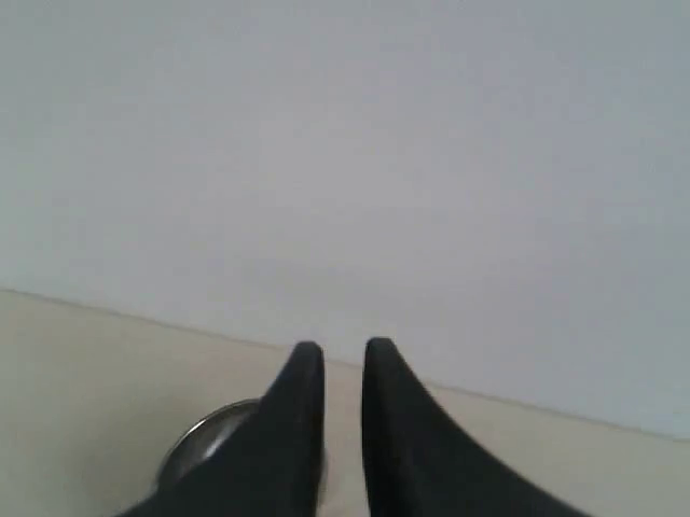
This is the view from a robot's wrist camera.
What depth would a depth sensor at the camera report for the spot at (x=313, y=471)?

0.079 meters.

What depth does the camera see the spot at (x=244, y=406) at?

0.486 meters.

From the camera's point of view, which is nearer: the spot at (x=439, y=325) or the spot at (x=169, y=494)?

The spot at (x=169, y=494).

Give me the depth of the spot at (x=92, y=41).

0.465 meters.

What's the distance between the spot at (x=169, y=494) and the spot at (x=92, y=41)?

0.491 meters.

How far does the camera sit from the spot at (x=314, y=247)?

0.496 meters.

Distance of the spot at (x=233, y=276) from the lens?

0.564 meters.

